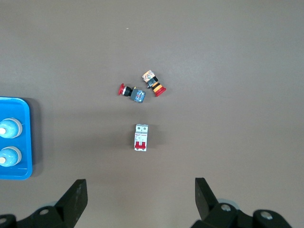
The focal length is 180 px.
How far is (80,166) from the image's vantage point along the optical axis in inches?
23.94

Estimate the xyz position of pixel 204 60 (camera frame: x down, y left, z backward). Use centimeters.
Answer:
(-16.4, -15.7, -55.9)

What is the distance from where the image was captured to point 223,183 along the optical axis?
618 mm

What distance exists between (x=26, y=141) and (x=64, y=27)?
1.205 ft

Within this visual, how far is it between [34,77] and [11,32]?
0.473 ft

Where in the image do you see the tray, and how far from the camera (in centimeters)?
(21, 168), 59.9 centimeters

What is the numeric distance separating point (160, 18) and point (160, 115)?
29.1 cm

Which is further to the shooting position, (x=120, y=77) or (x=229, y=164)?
(x=229, y=164)

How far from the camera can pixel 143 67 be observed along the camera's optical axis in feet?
1.84

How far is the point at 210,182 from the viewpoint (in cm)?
61.7

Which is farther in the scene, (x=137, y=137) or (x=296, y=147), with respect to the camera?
(x=296, y=147)

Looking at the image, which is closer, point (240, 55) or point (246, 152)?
point (240, 55)

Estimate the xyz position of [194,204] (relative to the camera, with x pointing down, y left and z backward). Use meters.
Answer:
(0.311, -0.143, -0.629)

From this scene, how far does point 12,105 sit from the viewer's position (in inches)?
22.65

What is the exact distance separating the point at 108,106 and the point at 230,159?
43.5 cm

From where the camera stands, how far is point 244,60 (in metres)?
0.56

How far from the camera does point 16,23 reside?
542 millimetres

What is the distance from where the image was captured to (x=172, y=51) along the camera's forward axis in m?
0.56
